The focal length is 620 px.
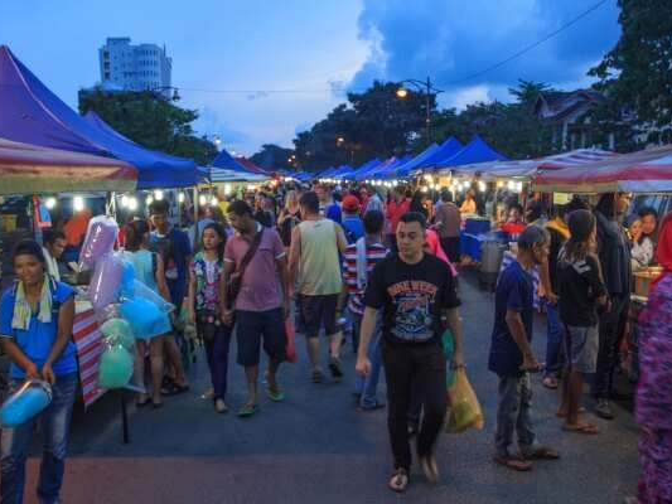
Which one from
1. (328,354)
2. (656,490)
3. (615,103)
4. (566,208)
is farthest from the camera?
(615,103)

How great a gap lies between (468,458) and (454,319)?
4.38 feet

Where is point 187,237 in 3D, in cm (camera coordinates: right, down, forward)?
(-159, -15, 661)

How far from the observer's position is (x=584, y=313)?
494 centimetres

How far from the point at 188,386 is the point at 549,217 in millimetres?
9787

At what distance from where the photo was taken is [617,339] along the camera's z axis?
5.82 meters

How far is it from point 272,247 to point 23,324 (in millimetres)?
2411

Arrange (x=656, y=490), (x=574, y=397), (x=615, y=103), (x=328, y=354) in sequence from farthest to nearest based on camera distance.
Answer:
(x=615, y=103) → (x=328, y=354) → (x=574, y=397) → (x=656, y=490)

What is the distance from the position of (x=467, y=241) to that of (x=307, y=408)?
33.2 feet

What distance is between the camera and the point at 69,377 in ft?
12.4

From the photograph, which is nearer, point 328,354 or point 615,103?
point 328,354

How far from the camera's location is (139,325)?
5.34m

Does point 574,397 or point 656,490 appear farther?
point 574,397

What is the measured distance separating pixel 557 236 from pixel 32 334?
567cm

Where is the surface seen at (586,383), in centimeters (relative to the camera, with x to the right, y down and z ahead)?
(265, 139, 656)

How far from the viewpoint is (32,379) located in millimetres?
3561

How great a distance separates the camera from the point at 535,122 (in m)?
31.7

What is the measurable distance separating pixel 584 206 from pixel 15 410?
7379 mm

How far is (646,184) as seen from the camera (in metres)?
5.62

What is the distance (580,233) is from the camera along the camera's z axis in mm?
4912

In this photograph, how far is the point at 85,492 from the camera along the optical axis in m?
4.31

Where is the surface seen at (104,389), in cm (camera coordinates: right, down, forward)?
(-206, 122, 548)

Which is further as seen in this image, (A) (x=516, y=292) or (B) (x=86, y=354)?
(B) (x=86, y=354)
